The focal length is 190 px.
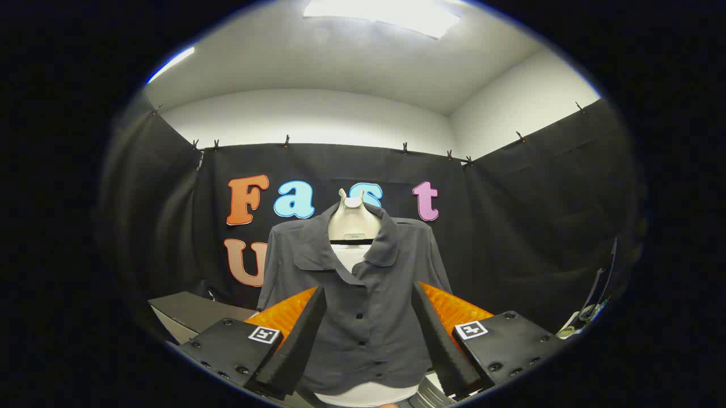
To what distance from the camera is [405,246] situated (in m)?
0.44

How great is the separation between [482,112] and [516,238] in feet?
5.69

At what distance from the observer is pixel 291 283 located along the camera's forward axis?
0.36 metres

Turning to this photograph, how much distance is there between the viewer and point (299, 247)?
0.40m

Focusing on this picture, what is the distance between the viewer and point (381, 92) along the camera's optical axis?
1.86m

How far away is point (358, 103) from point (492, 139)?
1546 mm

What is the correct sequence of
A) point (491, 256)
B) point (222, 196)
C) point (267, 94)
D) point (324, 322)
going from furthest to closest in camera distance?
point (267, 94)
point (491, 256)
point (222, 196)
point (324, 322)

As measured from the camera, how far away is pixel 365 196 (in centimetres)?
108.0

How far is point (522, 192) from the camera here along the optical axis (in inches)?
35.48

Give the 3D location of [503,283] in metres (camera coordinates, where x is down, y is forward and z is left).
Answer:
(0.548, 0.899, -0.904)

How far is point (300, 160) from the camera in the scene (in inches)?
42.04

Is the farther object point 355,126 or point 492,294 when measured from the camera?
point 355,126

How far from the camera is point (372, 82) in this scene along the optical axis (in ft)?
5.49

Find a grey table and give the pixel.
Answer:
[187, 311]

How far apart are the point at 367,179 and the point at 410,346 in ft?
3.26

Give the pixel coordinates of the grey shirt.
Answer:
(363, 283)

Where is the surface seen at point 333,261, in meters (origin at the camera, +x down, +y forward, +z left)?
(0.123, 0.380, 0.072)

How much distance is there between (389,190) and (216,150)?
1.30 m

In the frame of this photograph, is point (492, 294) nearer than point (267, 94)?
Yes

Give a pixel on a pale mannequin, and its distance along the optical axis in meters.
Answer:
(351,224), 0.448 meters
